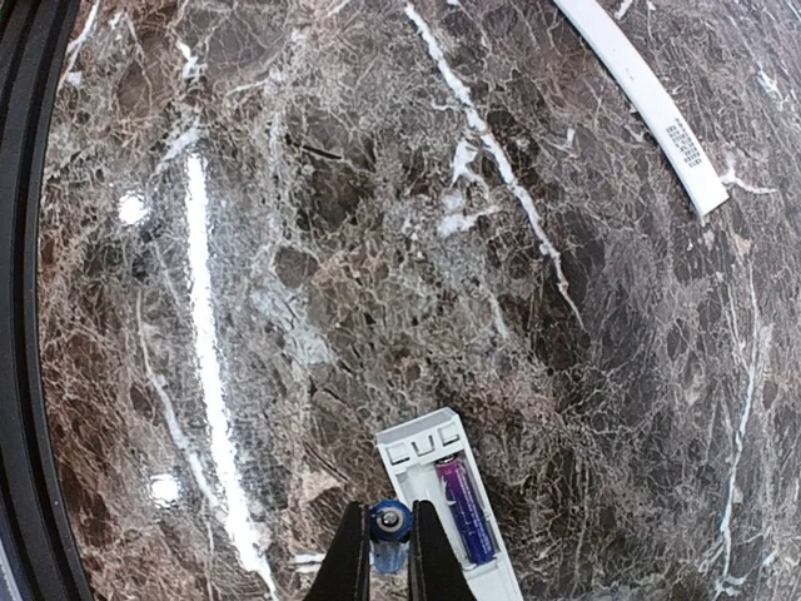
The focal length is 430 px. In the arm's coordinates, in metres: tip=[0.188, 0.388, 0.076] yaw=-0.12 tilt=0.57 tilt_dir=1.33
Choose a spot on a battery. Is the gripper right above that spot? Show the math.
Battery: pixel (459, 495)
Going straight down, the gripper lands at: (390, 519)
Error right in the image ≈ 0.027 m
Error up in the image ≈ -0.010 m, after correcting for the viewing angle (in raw pixels, the point is above the landing spot)
Image right, in the arm's axes = (cos(yaw), sin(yaw)) = (cos(-0.12), sin(-0.12)) = (0.993, -0.120)
Image up, in the arm's axes = (-sin(yaw), cos(yaw)) = (0.120, 0.993)
Move = error right * image right + error up * image up = 0.027 * (0.993, -0.120) + (-0.010) * (0.120, 0.993) = (0.026, -0.013) m
Target = tip + move = (0.188, 0.388) + (0.026, -0.013) = (0.214, 0.375) m
Distance to move = sqrt(0.026^2 + (-0.013)^2) = 0.029 m
Lined up (within 0.02 m)? 0.029 >= 0.02, so no
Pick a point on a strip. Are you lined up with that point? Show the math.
Strip: pixel (660, 113)
Going straight down, the gripper lands at: (390, 519)
Error right in the image ≈ 0.144 m
Error up in the image ≈ 0.158 m
Image right, in the arm's axes = (cos(yaw), sin(yaw)) = (cos(-0.12), sin(-0.12)) = (0.993, -0.120)
Image up, in the arm's axes = (-sin(yaw), cos(yaw)) = (0.120, 0.993)
Move = error right * image right + error up * image up = 0.144 * (0.993, -0.120) + 0.158 * (0.120, 0.993) = (0.162, 0.140) m
Target = tip + move = (0.188, 0.388) + (0.162, 0.140) = (0.350, 0.528) m
Distance to move = sqrt(0.162^2 + 0.140^2) = 0.214 m
Lined up (within 0.02 m)? 0.214 >= 0.02, so no
